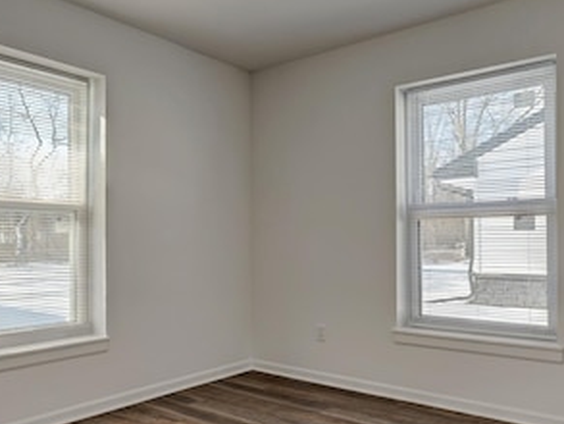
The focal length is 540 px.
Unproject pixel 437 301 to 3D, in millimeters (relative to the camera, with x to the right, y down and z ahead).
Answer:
(1003, 622, 4024)

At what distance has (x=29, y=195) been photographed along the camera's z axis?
9.69 feet

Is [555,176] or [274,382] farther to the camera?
[274,382]

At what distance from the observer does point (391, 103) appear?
4.12m

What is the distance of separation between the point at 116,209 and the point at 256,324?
180cm

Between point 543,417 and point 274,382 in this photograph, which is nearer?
point 543,417

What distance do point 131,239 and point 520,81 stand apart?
2.61 m

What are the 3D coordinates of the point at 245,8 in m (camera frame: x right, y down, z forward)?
(-0.26, -1.27, 3.51)

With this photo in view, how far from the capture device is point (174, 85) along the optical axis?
3.96 meters

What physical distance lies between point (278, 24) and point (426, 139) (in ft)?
4.27

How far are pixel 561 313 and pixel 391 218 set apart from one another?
1.11m

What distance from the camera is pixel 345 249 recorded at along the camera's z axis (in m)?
4.25

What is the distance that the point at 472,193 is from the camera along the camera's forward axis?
3.92 meters

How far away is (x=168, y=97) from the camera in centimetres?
390

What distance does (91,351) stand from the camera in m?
3.18

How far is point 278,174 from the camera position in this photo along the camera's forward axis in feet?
15.1

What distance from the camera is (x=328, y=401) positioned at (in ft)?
12.5

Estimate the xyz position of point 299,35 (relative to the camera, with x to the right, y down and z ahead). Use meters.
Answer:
(0.08, -1.24, 4.04)

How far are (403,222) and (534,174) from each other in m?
0.81

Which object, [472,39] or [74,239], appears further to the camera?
[472,39]

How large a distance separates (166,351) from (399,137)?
2223mm
